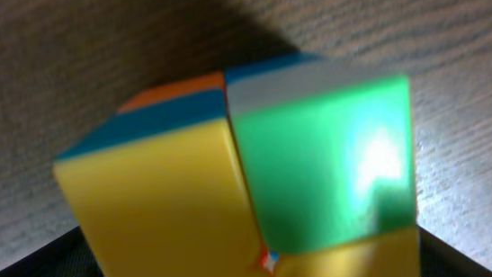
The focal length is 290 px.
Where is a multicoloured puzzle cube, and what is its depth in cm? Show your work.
Location: (239, 181)
Edge pixels: (55, 171), (413, 167)
Size in the image = sqrt((413 - 55)^2 + (171 - 167)^2) = 358 px
True size ≈ 5.0 cm
Distance = focal length * true size / size in the image = 290 * 5.0 / 358 = 4.1 cm
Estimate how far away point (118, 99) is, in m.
0.09
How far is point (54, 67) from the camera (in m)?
0.08
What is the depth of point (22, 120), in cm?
8.4
